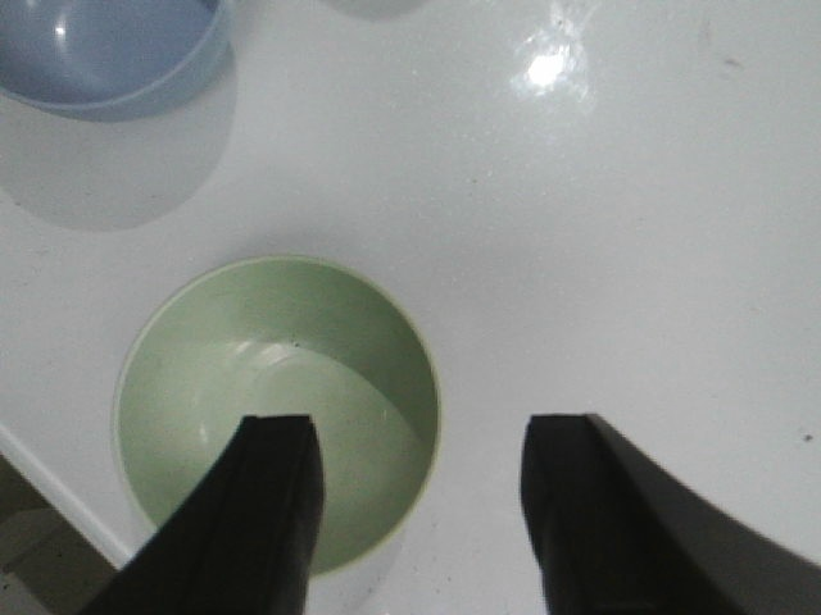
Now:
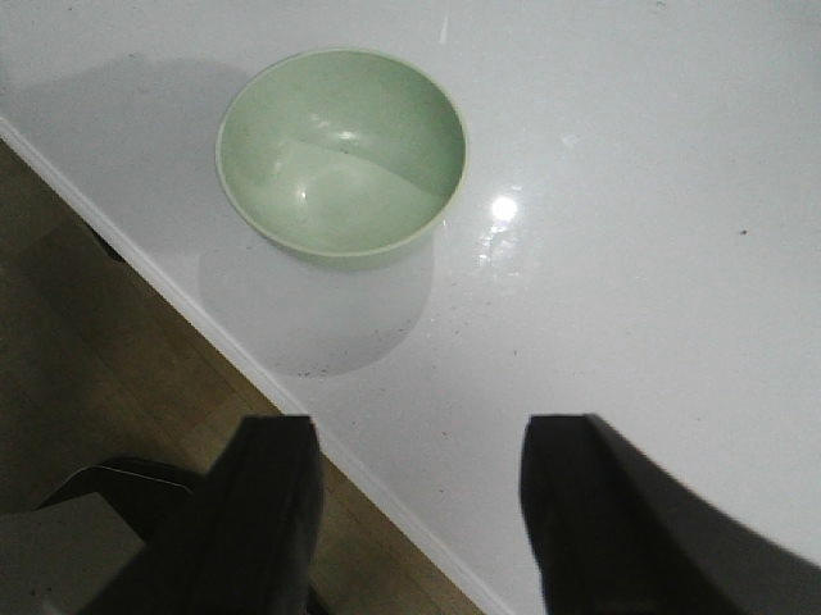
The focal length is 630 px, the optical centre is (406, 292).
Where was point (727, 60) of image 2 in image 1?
[816, 154]
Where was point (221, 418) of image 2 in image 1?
hidden
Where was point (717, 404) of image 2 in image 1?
out of view
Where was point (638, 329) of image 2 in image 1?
hidden
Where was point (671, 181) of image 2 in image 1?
[721, 358]
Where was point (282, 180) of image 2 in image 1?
[211, 397]
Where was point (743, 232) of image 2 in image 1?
[811, 433]
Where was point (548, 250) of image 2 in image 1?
hidden
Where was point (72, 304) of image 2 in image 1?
hidden
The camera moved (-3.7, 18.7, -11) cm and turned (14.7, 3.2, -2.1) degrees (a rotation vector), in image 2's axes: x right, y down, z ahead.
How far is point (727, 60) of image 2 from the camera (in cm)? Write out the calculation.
Match in image 1: (816, 154)
Lens distortion: small
Without the rotation = (816, 154) rotated by (-14.7, -3.2, 2.1) degrees = (762, 333)
Disparity in y = 333 − 60 = 273 px
Pixels from centre = 333 − 292 = 41 px
Depth = (focal length × move down − pixels from centre × move ahead) ÷ disparity = (630 × 18.7 − 41 × (-11)) ÷ 273 = (11781 − (-451)) ÷ 273 = 12232 ÷ 273 = 44.8 cm
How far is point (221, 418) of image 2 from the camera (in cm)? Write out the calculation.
Match in image 1: hidden, so can't triangulate
Depth ≈ 107.4 cm
